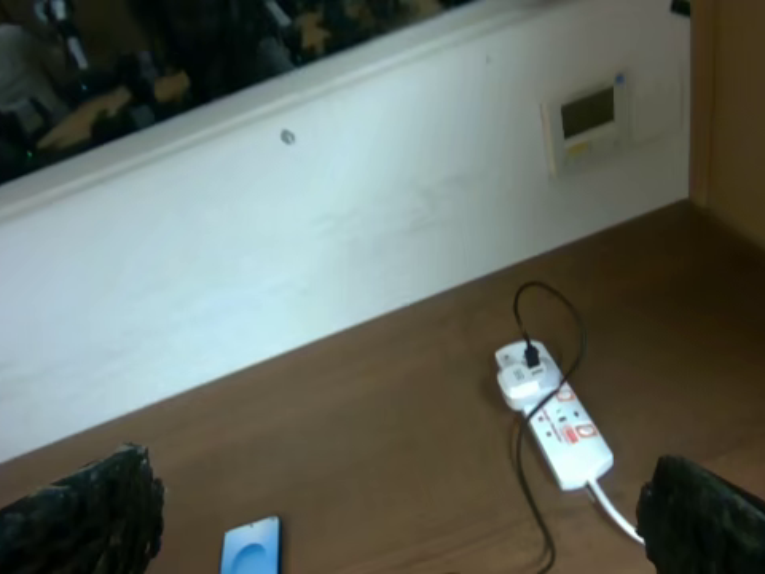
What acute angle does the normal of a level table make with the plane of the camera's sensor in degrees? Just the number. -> 37
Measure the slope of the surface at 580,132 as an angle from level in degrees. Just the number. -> 90
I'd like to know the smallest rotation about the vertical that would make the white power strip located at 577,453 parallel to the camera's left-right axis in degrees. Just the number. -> 76
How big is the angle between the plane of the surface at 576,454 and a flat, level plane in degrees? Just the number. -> 2
